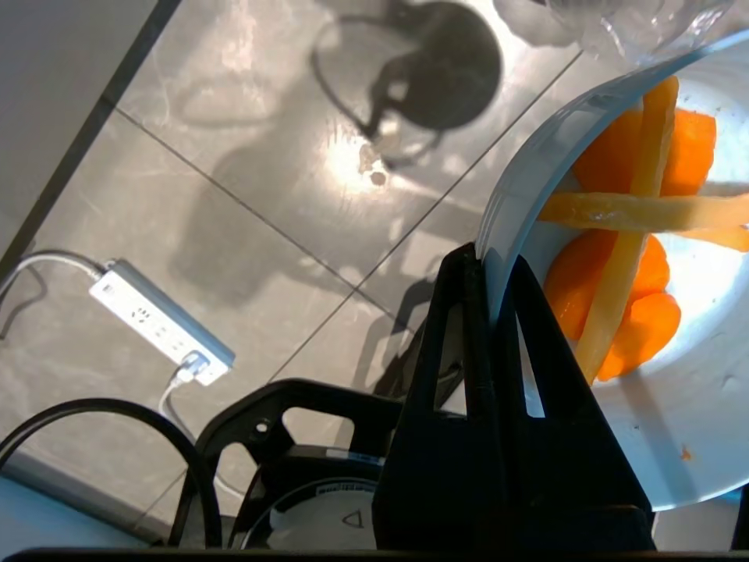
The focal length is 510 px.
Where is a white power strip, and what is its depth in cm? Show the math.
Location: (125, 291)
Edges: (103, 274), (226, 372)
Size in pixels = sqrt((226 - 103)^2 + (372 - 274)^2) = 157 px
True size: about 20.7 cm
Depth = focal length * true size / size in pixels = 510 * 20.7 / 157 = 67.2 cm
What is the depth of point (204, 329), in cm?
73.3
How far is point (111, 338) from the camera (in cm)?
74.4
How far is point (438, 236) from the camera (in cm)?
69.3
